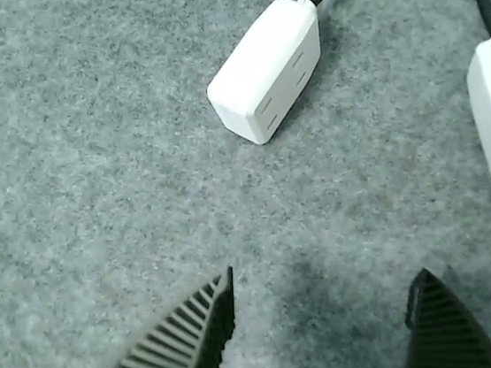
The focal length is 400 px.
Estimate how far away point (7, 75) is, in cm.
20.8
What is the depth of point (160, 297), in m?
0.162
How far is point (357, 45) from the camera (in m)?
0.171
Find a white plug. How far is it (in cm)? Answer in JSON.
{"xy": [257, 85], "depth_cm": 14.2}
